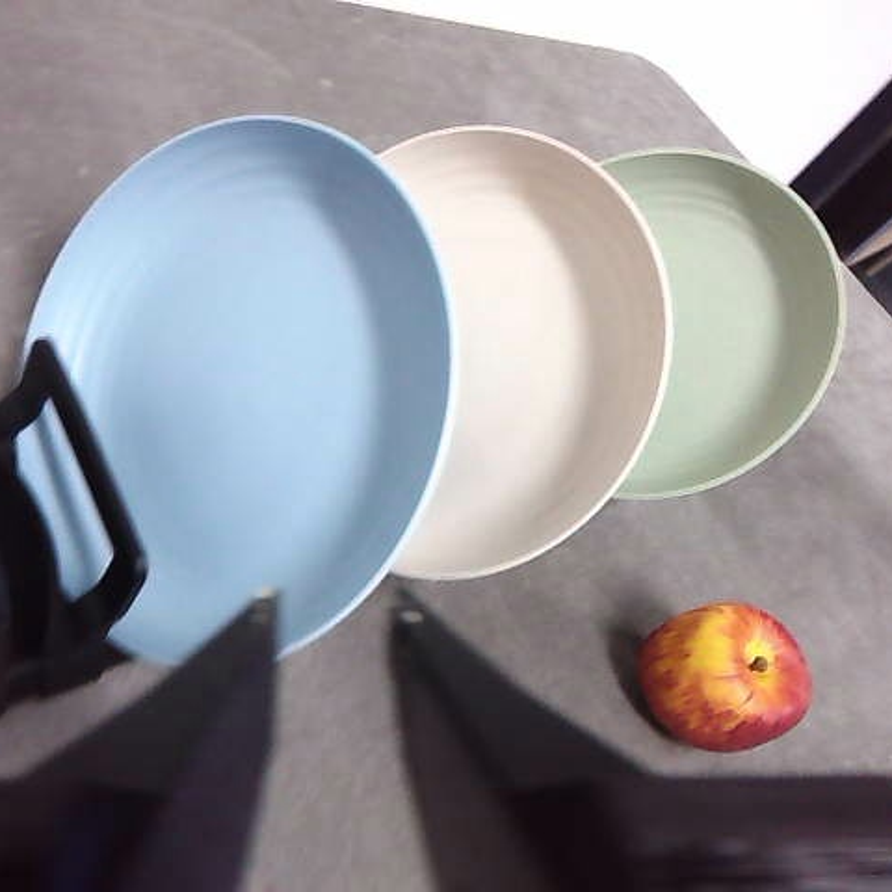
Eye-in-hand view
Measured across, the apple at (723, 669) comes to eight centimetres.
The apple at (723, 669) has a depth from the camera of forty-one centimetres.
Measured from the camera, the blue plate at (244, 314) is thirty-four centimetres away.
